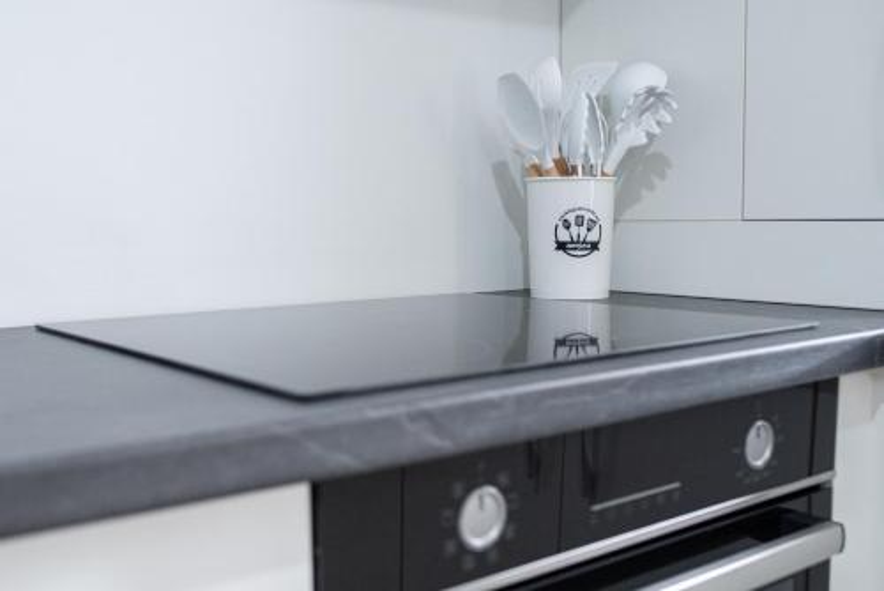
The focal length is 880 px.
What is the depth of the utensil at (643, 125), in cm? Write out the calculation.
Opposite edges: (601, 171), (673, 98)
Physical size ≈ 13.8 cm
Size in pixels = √((673 - 601)² + (171 - 98)²) = 103 px
Distance from the camera = focal length · physical size / size in pixels = 880 · 13.8 / 103 = 117.9 cm
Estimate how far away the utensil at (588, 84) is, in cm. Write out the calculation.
Opposite edges: (564, 80), (616, 71)
Physical size ≈ 7.3 cm
Size in pixels = √((616 - 564)² + (80 - 71)²) = 53 px
Distance from the camera = focal length · physical size / size in pixels = 880 · 7.3 / 53 = 121.2 cm
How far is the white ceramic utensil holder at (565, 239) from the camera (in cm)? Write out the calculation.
Opposite edges: (570, 177), (570, 299)
Physical size ≈ 16.3 cm
Size in pixels = 299 - 177 = 122 px
Distance from the camera = focal length · physical size / size in pixels = 880 · 16.3 / 122 = 117.6 cm
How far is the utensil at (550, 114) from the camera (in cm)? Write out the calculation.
Opposite edges: (542, 59), (558, 154)
Physical size ≈ 13.0 cm
Size in pixels = √((558 - 542)² + (154 - 59)²) = 96 px
Distance from the camera = focal length · physical size / size in pixels = 880 · 13.0 / 96 = 119.2 cm
